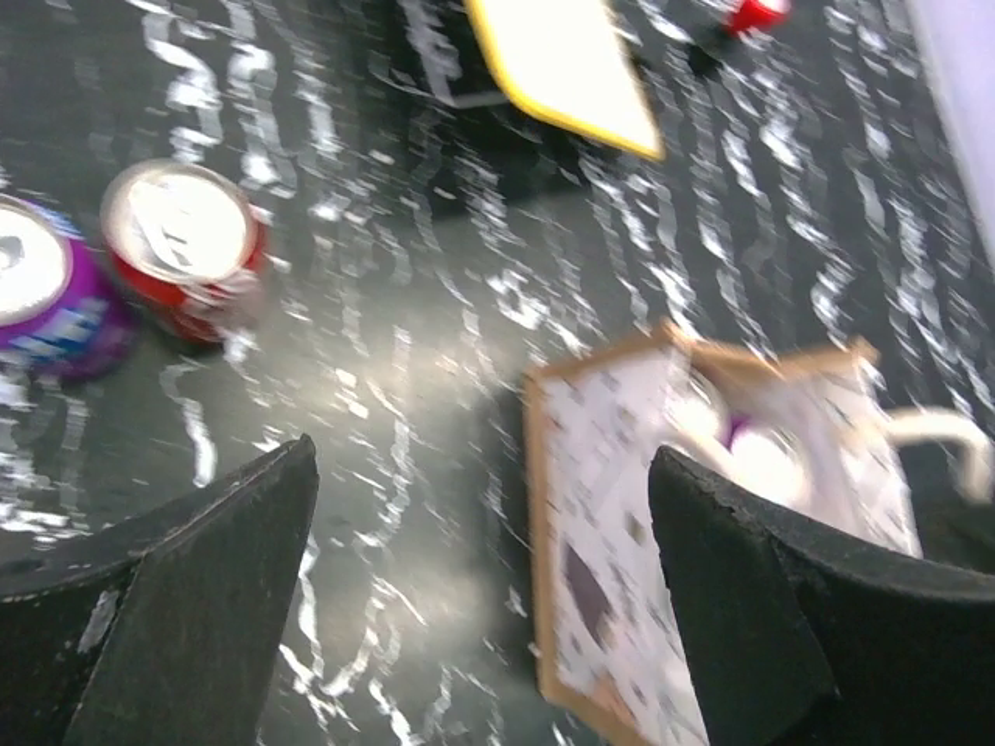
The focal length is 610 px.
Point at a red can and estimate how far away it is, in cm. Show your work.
Pixel: (184, 237)
Edge pixels: (127, 284), (250, 209)
Size in pixels = √((250 - 127)² + (284 - 209)²) = 144 px
Physical size ≈ 6.1 cm
Depth = focal length · physical size / size in pixels = 610 · 6.1 / 144 = 25.8 cm
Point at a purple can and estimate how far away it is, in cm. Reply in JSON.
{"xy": [67, 325], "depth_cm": 25.4}
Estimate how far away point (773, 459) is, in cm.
34.5
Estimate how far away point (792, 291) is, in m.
0.519
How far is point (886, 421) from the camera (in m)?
0.318
